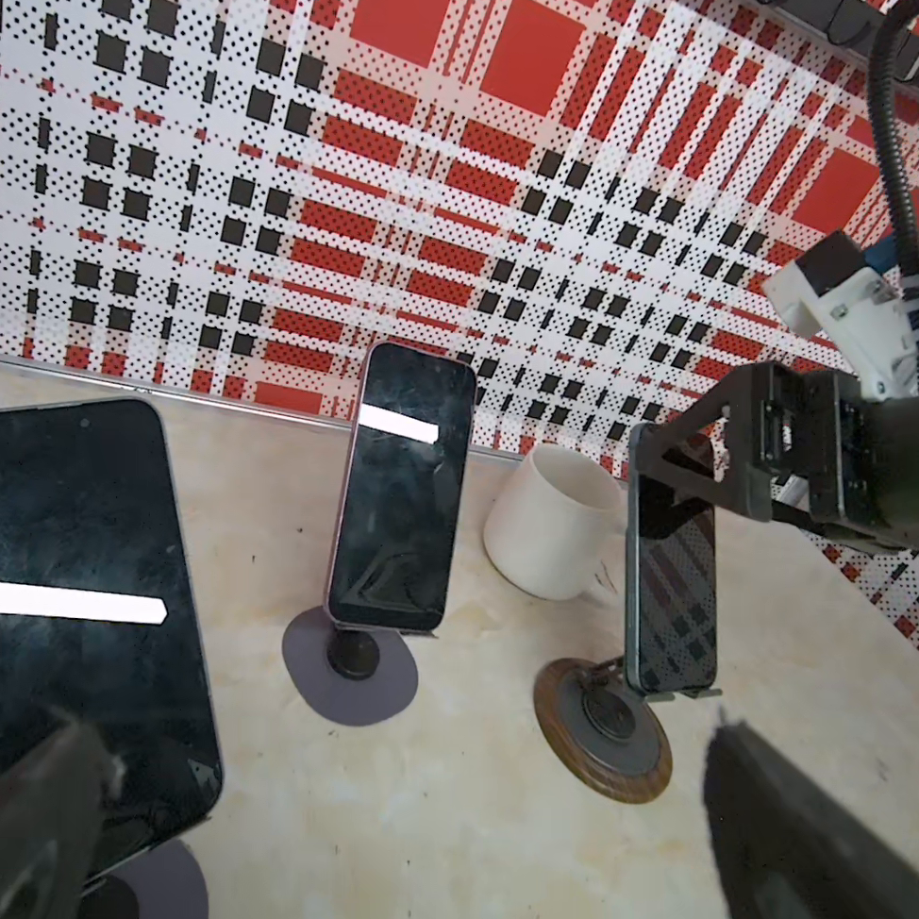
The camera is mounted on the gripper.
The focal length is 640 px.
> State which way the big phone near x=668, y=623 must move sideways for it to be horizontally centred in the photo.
Left
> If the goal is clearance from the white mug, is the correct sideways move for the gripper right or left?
Left
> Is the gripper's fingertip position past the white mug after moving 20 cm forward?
No
